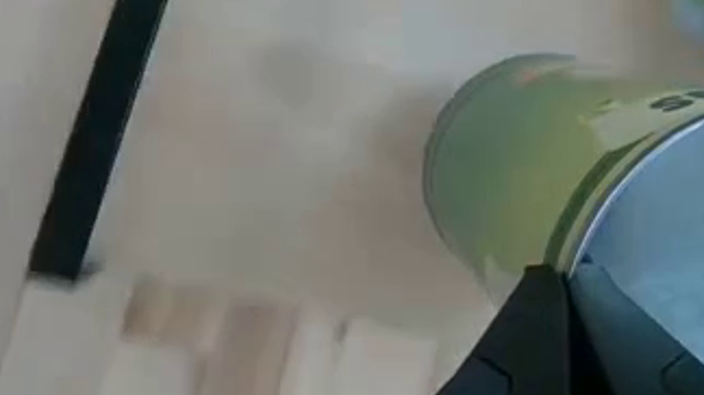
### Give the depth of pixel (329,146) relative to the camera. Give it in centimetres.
19.9cm

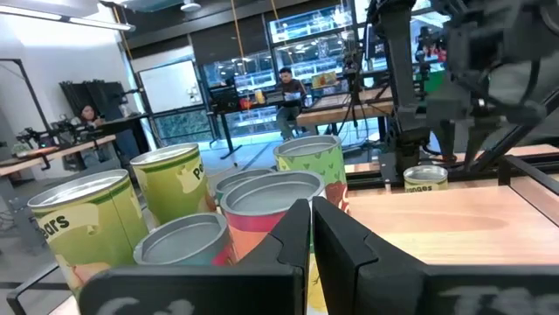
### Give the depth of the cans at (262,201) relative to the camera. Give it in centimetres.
18.7cm

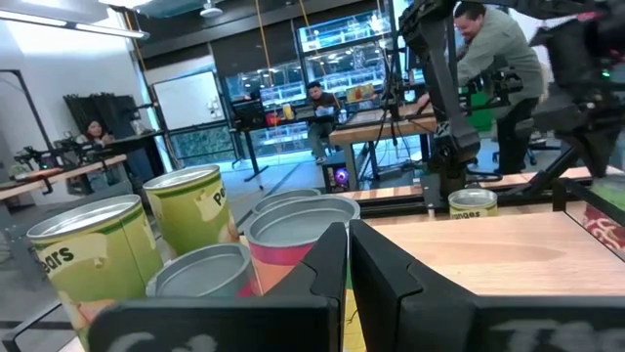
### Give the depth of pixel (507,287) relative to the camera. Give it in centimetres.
21.7cm

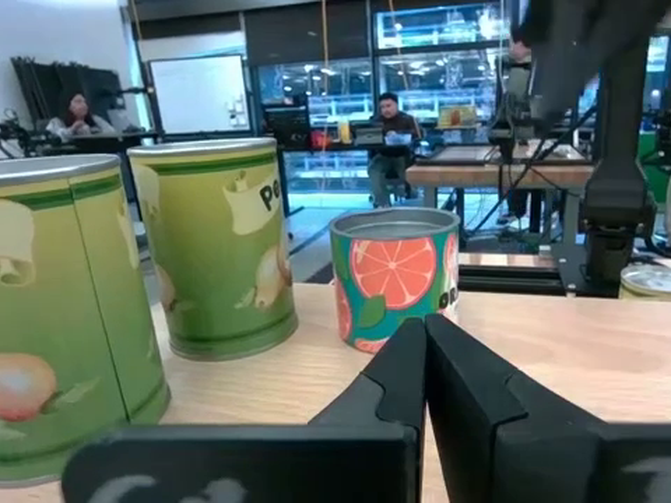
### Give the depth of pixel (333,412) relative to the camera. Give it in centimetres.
6.1cm

